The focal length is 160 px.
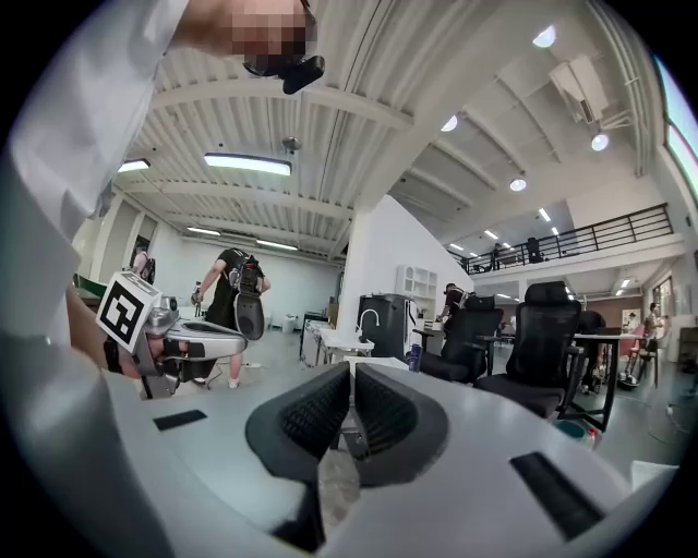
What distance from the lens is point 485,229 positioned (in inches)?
218.47

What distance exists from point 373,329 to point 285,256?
13.650 ft

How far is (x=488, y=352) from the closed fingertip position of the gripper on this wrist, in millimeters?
1357

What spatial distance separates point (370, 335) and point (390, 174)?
194.4 cm

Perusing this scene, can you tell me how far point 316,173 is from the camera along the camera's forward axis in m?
2.099

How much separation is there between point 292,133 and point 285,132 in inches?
3.58

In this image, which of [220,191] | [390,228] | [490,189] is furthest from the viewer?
[490,189]

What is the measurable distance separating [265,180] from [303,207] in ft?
2.634

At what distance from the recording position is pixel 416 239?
3823 millimetres

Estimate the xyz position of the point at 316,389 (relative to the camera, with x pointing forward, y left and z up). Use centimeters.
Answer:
(7.5, 2.0, -5.8)

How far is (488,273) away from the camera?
5281mm

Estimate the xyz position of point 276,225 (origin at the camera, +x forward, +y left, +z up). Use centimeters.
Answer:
(391.4, 204.3, 140.9)

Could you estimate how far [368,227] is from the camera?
8.277 feet

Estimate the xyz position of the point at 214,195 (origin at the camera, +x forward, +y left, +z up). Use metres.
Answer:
(2.360, 2.688, 1.599)

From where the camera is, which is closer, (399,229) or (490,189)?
(399,229)

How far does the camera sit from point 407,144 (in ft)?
4.107

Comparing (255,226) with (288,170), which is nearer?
(288,170)

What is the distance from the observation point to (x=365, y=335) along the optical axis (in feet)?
6.558

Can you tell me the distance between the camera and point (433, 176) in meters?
5.305

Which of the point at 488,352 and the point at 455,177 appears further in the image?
the point at 455,177

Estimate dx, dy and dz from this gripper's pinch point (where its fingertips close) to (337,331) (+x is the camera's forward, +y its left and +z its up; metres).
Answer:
(1.940, 0.217, -0.628)

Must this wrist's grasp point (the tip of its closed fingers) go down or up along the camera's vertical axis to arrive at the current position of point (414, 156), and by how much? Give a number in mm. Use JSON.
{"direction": "up", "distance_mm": 1290}

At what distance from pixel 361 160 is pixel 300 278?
161.10 inches

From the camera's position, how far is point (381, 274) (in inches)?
132.74

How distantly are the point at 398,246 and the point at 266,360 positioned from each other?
3500mm

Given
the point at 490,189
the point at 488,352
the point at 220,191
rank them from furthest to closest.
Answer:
the point at 490,189 → the point at 220,191 → the point at 488,352

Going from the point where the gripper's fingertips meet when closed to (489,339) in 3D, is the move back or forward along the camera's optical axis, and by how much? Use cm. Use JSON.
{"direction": "forward", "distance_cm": 78.6}
